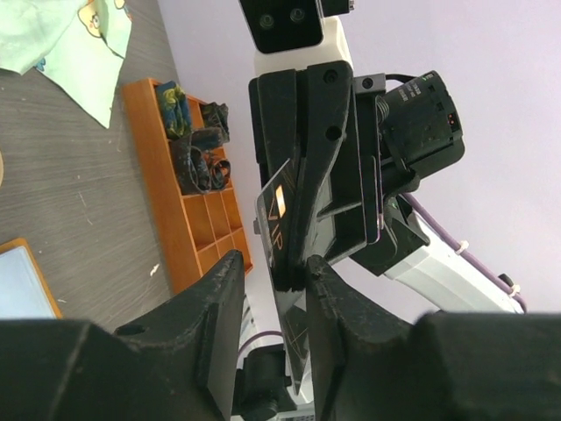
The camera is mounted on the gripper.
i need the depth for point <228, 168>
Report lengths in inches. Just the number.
26.1
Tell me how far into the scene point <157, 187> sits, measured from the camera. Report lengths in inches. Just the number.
21.0
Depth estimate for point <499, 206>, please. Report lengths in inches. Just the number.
28.2
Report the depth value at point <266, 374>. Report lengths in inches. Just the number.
19.6
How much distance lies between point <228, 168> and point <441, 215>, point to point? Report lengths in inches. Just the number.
16.4
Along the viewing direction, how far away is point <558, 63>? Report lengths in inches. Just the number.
25.8
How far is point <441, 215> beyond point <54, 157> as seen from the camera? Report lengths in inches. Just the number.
13.9
